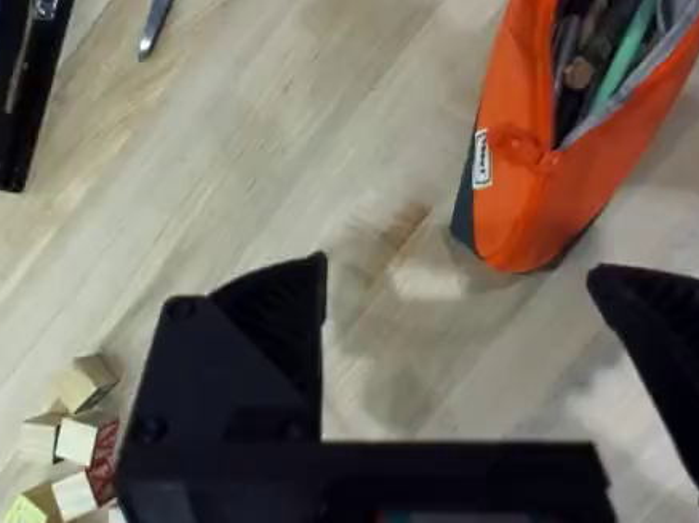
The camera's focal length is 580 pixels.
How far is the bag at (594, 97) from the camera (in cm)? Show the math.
Actual size ≈ 10.9 cm
Edge pixels: (492, 49), (657, 127)
Size in pixels = √((657 − 492)² + (127 − 49)²) = 183 px
Depth = focal length × actual size ÷ size in pixels = 580 × 10.9 ÷ 183 = 34.5 cm
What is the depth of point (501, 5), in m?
0.42
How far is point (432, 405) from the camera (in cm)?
40.9
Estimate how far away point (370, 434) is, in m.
0.42
